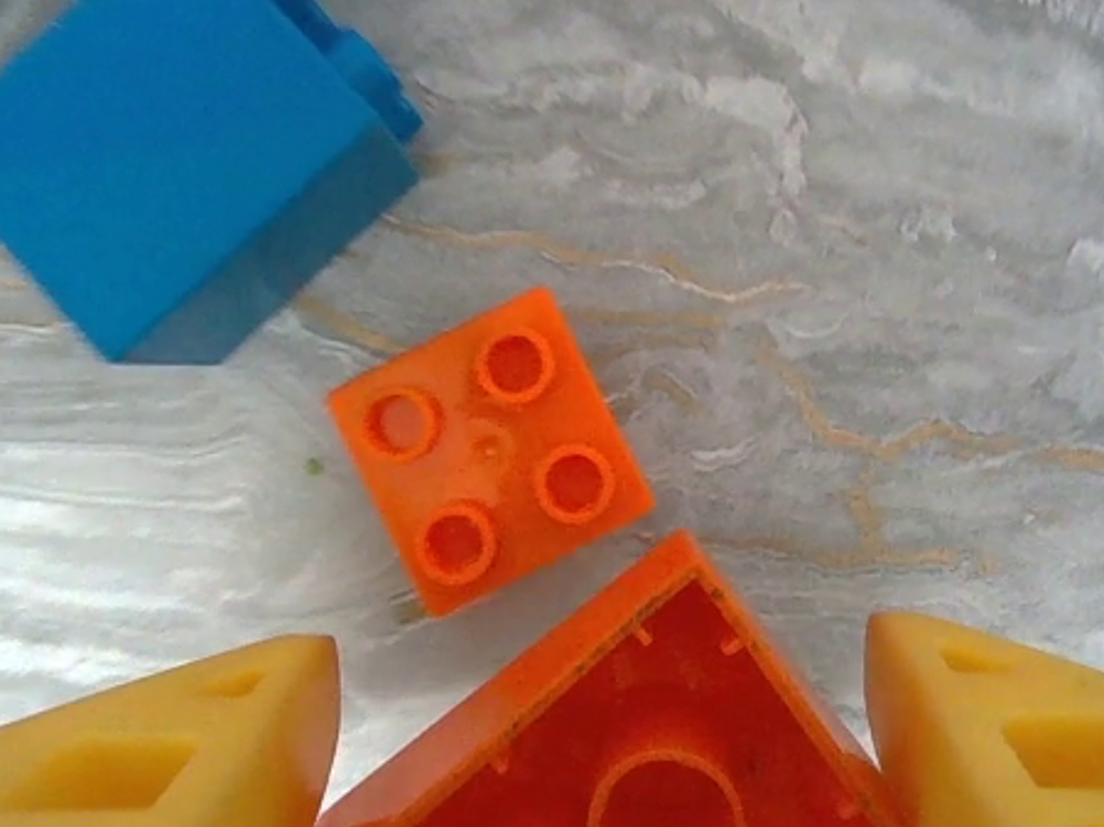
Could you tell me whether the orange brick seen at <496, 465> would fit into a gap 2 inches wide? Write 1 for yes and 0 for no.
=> 1
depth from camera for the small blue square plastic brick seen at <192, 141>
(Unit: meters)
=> About 0.100 meters
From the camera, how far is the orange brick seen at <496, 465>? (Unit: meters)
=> About 0.119 meters
